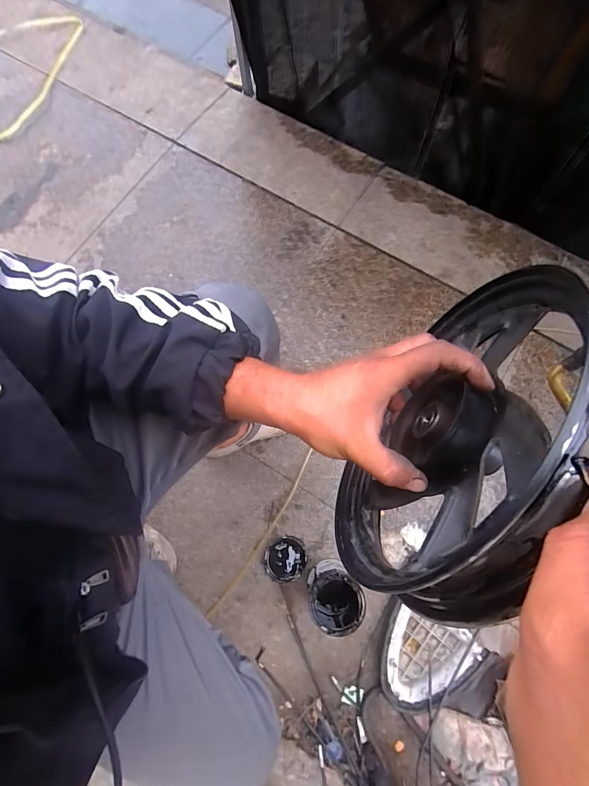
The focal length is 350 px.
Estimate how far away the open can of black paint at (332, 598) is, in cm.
72.6
